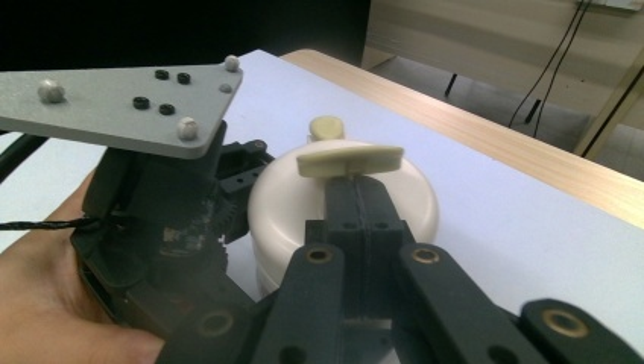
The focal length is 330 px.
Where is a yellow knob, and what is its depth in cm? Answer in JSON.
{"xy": [327, 128], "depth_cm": 17.5}
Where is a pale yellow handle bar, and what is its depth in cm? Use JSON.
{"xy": [350, 160], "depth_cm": 10.2}
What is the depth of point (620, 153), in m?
1.368
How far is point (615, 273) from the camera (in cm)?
23.2
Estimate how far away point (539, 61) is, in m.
1.163
